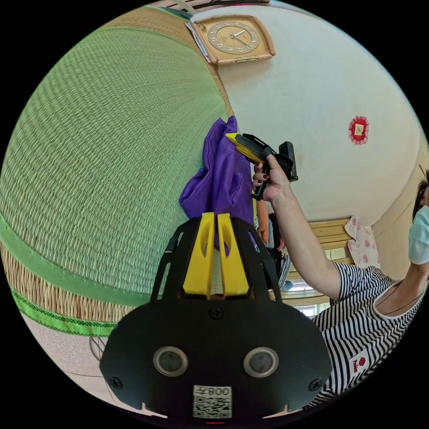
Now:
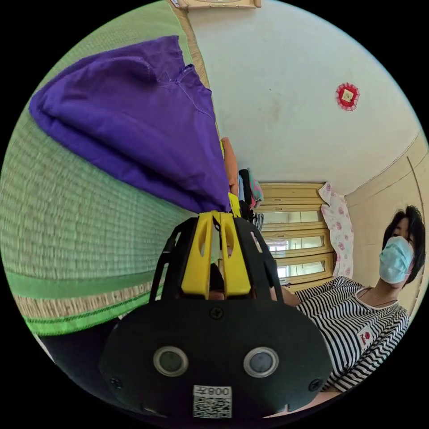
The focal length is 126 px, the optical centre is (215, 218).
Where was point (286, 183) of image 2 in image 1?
[313, 223]
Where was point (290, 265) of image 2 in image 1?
[318, 304]
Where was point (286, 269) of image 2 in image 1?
[314, 308]
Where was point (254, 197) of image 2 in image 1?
[283, 238]
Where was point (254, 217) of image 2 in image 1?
[283, 258]
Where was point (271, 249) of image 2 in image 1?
[299, 288]
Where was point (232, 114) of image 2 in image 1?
hidden
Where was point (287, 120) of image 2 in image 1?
[310, 166]
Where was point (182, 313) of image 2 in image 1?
on the gripper
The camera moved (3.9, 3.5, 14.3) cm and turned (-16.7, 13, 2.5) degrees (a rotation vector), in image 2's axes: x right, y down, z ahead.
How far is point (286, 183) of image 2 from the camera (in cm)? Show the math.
Same point in image 1: (313, 223)
Lens distortion: too large to triangulate
Depth by eye ~ 167.5 cm
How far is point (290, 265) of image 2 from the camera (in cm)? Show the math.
Same point in image 1: (318, 304)
Lens distortion: too large to triangulate
Depth by eye ~ 145.2 cm
